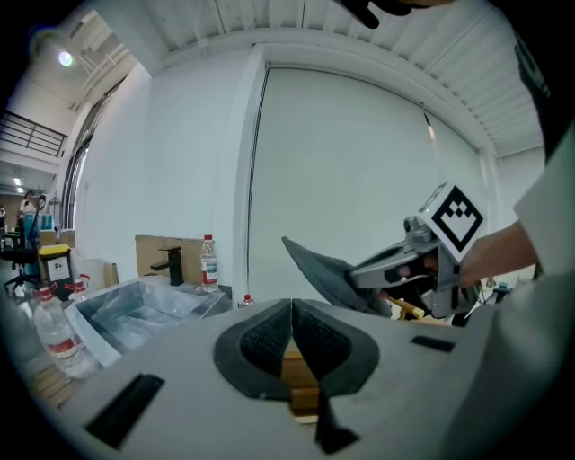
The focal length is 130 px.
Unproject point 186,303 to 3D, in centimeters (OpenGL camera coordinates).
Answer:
(-40.9, -29.1, -42.3)

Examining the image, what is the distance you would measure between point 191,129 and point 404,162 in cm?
150.2

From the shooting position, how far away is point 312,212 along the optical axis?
0.776m

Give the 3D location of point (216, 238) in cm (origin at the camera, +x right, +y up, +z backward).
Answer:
(-34.0, -3.9, -58.3)

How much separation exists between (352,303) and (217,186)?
673 millimetres

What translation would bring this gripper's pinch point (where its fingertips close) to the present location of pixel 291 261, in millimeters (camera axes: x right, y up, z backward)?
(5, -130, -657)

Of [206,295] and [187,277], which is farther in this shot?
[187,277]

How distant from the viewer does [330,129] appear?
0.787m

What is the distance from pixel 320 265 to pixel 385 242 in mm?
872

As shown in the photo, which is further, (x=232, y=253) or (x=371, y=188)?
(x=371, y=188)

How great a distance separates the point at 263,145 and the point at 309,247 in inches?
27.57

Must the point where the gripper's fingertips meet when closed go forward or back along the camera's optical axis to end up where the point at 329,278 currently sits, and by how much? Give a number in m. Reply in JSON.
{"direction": "forward", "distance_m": 0.054}

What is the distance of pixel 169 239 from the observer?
0.570 m

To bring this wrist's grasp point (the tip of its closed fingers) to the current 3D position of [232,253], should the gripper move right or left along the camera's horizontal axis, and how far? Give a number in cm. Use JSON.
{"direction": "left", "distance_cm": 26.8}

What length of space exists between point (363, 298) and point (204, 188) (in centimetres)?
73.6

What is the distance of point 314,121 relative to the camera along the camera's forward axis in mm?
784

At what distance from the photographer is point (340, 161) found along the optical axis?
78.6cm

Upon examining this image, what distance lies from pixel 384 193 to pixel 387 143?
1.442 ft

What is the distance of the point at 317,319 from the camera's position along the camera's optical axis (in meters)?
0.073

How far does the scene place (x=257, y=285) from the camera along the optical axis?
2.482 feet

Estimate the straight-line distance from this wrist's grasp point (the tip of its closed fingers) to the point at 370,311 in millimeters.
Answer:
152

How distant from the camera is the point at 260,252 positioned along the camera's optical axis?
2.495 feet

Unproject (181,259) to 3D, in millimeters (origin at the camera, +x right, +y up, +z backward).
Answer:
(-535, -145, -565)

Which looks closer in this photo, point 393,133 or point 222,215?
point 222,215

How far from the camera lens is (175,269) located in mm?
476

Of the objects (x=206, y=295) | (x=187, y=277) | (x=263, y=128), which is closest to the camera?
(x=206, y=295)

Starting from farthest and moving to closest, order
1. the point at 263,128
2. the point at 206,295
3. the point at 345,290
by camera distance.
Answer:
1. the point at 263,128
2. the point at 206,295
3. the point at 345,290
